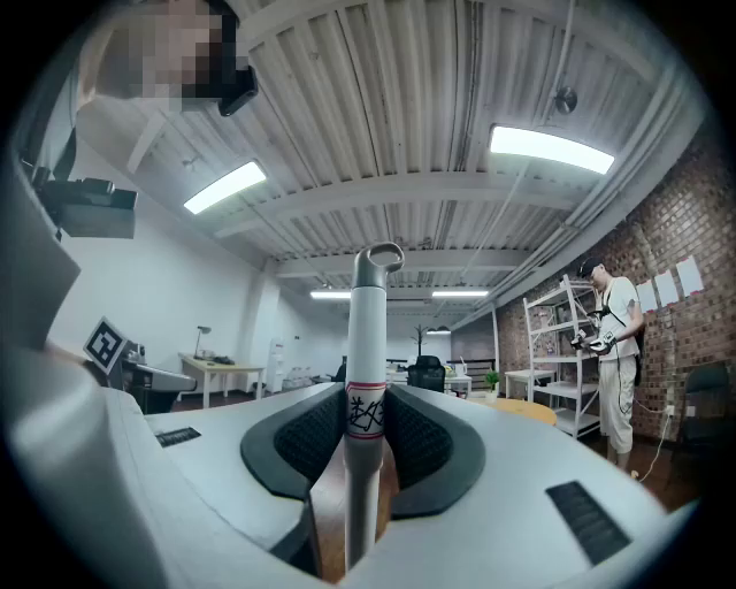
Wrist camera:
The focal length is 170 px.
From this vantage point, how far off is point (320, 146), in metres? Round it. Digits only. 2.1
From this vantage point, how far off is point (220, 330), in metres? Round it. Digits only. 3.9
From this vantage point, how far off is point (474, 291), in metres? Round it. Digits only. 4.8
From this vantage point, how far off is point (392, 324), in metres? Round it. Digits only. 9.4
From this vantage point, how far off is point (475, 241), in metres? Round it. Digits only. 3.8
